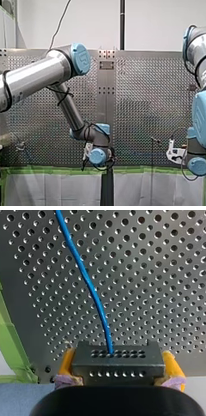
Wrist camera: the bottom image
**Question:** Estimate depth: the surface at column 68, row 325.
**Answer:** 41.1 centimeters

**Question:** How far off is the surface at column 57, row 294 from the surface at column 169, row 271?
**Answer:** 16.1 centimeters

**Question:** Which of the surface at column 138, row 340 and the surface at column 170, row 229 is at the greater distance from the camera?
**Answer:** the surface at column 138, row 340

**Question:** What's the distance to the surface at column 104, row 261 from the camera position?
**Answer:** 34.6 centimeters

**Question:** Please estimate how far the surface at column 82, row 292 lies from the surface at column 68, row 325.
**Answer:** 6.6 centimeters

